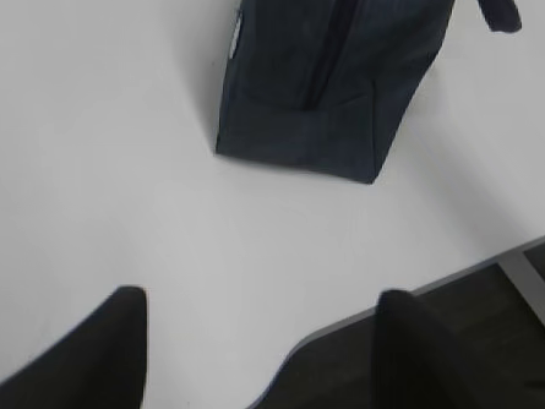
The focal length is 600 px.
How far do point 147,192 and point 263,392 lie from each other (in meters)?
0.15

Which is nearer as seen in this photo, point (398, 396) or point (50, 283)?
point (398, 396)

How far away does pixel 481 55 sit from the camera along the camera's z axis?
50.2cm

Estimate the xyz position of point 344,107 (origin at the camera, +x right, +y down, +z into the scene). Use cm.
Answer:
(4.4, -6.0, 36.6)

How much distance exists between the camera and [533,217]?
421mm

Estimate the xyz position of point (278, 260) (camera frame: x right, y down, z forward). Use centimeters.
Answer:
(0.4, 3.6, 39.3)

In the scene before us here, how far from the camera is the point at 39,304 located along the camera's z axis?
0.37m

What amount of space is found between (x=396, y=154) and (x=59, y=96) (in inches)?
10.24

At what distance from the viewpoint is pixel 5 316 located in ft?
1.20

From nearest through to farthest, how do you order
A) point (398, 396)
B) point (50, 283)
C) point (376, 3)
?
1. point (398, 396)
2. point (376, 3)
3. point (50, 283)

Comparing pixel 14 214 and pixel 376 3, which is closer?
pixel 376 3

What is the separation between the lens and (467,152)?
1.468 feet

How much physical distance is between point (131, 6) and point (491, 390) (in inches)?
19.59

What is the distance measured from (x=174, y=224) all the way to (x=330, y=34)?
0.546ft

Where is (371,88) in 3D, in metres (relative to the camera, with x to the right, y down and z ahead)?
(0.059, -0.069, 0.355)

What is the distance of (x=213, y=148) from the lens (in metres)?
0.44

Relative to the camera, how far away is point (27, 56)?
0.48 meters

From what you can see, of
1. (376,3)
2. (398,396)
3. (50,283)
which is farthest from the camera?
(50,283)

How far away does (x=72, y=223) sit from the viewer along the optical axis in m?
0.40

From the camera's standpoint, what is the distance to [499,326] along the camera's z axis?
3.597ft

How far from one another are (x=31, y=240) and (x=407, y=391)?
13.38 inches

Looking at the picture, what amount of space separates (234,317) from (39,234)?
0.14m

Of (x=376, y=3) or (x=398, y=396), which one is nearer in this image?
(x=398, y=396)
